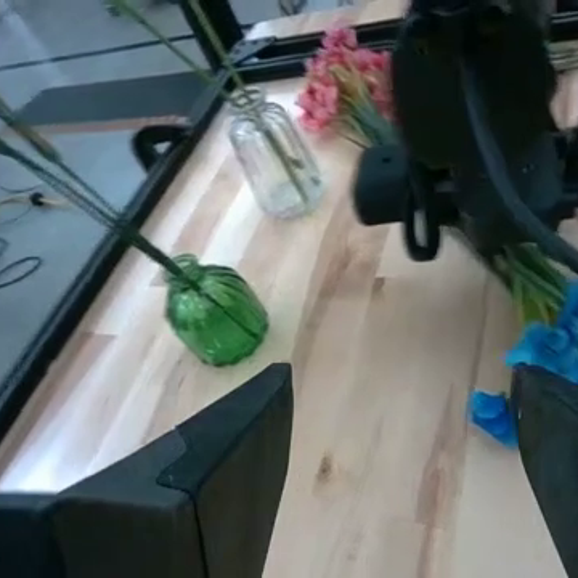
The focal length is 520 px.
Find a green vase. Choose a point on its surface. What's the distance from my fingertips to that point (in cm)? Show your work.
Where the fingertips would meet: at (404, 384), depth ≈ 11.0 cm
Green vase: at (217, 318), depth ≈ 36.9 cm
Forward = object depth − fingertip depth = 36.9 − 11.0 = 25.9 cm
Right of the fingertips ≈ -10.8 cm
Down from the fingertips ≈ -0.1 cm
Distance = √(forward² + right² + down²) = √(25.9² + (-10.8)² + (-0.1)²) = 28.1 cm
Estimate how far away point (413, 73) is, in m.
0.194
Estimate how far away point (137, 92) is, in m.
2.885
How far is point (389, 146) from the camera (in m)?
0.338
